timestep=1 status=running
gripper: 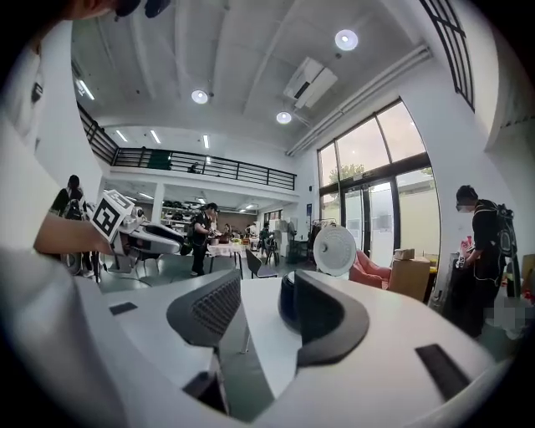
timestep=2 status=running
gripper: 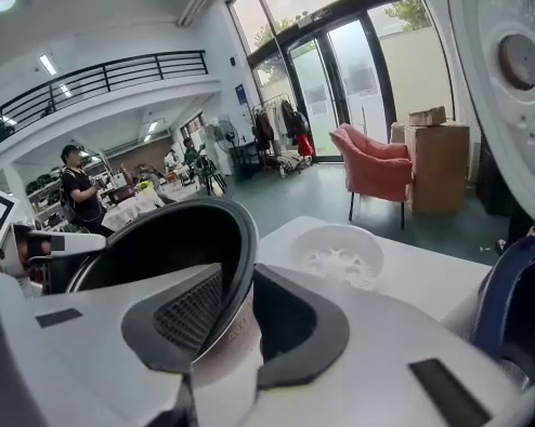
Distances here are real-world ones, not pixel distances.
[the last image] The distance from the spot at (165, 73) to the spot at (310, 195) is 4.07 m.
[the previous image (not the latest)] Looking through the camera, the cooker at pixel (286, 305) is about 0.44 m away.
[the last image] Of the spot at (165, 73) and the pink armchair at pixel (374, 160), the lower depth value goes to the pink armchair at pixel (374, 160).
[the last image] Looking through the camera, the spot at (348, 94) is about 2.14 m away.
